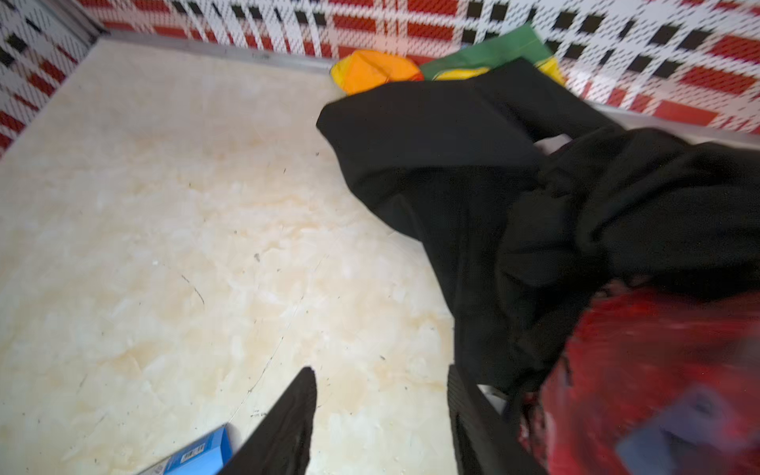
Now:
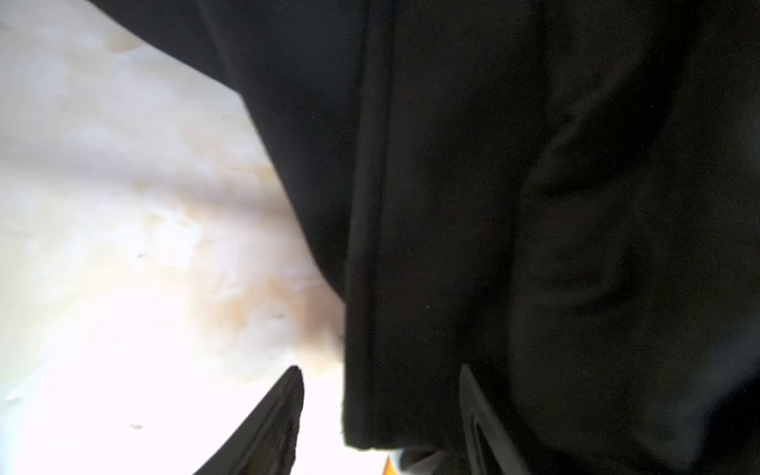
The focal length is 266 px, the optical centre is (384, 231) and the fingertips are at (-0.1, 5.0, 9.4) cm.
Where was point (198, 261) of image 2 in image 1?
[405, 300]
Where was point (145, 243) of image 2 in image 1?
[390, 292]
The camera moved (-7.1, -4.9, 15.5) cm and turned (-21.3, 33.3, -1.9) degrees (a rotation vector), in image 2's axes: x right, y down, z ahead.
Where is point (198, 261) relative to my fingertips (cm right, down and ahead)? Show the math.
In image 1: (405, 300)
Lens distortion: small, but non-square pixels can throw off triangulation
Estimated depth ~ 10.4 cm
Right of the camera = (x - centre x) * depth / focal length = (198 - 384) * 10.4 / 266 = -7.3 cm
Down from the camera = (y - centre y) * depth / focal length = (261 - 231) * 10.4 / 266 = 1.2 cm
Offset = (right, down, depth) - fingertips = (-7.3, 1.2, 10.4) - (-0.1, 5.0, 9.4) = (-7.2, -3.8, 1.0) cm
Is that point where the fingertips would close? no
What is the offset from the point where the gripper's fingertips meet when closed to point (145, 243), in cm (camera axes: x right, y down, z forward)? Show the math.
In image 1: (390, 292)
Lens distortion: small
Without the rotation = (390, 292) rotated by (21.3, -33.3, 1.9) degrees = (216, 188)
Parallax in x = 216 - 145 = 71 px
Pixels from centre = 216 - 384 = -168 px
Depth = (focal length * move right - pixels from centre * move ahead) / parallax = (266 * (-7.1) - (-168) * 15.5) / 71 = (-1888.6 - (-2604)) / 71 = 715.4 / 71 = 10.1 cm
Right of the camera = (x - centre x) * depth / focal length = (145 - 384) * 10.1 / 266 = -9.1 cm
Down from the camera = (y - centre y) * depth / focal length = (243 - 231) * 10.1 / 266 = 0.5 cm
Offset = (right, down, depth) - fingertips = (-9.1, 0.5, 10.1) - (-0.1, 5.0, 9.4) = (-9.0, -4.5, 0.7) cm
Is that point where the fingertips would close? no
